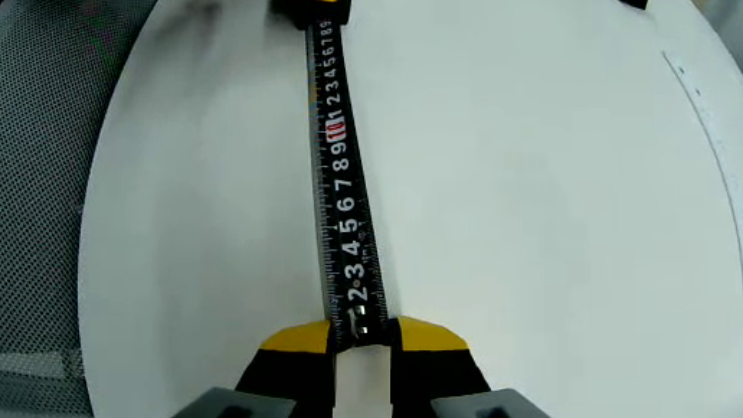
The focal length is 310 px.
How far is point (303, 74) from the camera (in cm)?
18.1
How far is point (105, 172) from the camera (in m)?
0.162
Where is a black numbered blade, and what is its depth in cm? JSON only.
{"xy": [356, 306], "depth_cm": 10.8}
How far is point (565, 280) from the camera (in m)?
0.125
